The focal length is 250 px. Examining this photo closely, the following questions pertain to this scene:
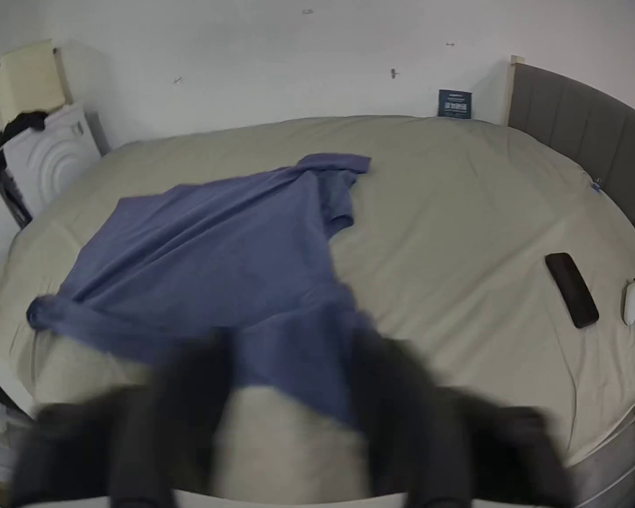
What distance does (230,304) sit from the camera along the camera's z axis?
0.31 m

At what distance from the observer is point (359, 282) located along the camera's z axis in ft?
1.11

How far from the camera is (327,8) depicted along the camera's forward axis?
65.5 cm

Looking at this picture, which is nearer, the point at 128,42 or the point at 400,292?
the point at 400,292

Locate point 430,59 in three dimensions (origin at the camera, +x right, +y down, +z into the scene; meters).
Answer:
(0.508, -0.794, 0.780)

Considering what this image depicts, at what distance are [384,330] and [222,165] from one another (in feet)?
1.94

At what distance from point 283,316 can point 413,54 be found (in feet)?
3.64

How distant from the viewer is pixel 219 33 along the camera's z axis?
708mm

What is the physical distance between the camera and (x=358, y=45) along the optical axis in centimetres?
76.4

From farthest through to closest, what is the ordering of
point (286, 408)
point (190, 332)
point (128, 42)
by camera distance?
point (128, 42) → point (190, 332) → point (286, 408)

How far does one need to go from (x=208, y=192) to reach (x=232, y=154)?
0.787 feet

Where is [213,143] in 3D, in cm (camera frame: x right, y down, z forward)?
(-37.2, -39.1, 78.9)

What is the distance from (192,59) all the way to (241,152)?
63.0 centimetres

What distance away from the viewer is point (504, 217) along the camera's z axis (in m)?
0.41

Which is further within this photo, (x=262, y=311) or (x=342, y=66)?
(x=342, y=66)

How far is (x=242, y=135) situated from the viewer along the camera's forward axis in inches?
32.37

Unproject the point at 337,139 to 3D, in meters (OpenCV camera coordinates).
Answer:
(0.066, -0.345, 0.709)

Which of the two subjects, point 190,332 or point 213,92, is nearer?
point 190,332

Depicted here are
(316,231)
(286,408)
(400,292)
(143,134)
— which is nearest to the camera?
(286,408)

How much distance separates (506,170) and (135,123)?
1.61 metres

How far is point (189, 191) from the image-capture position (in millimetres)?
514

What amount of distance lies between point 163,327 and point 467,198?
1.883 feet

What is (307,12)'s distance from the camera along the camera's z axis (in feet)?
2.19
